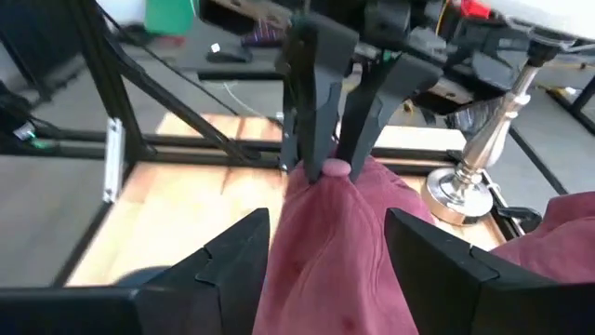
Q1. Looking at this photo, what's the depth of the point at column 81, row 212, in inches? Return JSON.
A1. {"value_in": 21.4}

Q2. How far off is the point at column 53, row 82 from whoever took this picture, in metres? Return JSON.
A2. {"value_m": 2.573}

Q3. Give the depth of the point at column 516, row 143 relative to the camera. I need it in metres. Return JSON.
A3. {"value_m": 2.262}

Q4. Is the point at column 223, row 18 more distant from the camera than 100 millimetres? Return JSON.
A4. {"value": true}

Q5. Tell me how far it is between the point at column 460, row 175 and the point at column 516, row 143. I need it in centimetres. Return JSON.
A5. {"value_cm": 216.5}

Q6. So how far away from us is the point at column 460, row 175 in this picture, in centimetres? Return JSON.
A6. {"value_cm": 56.0}

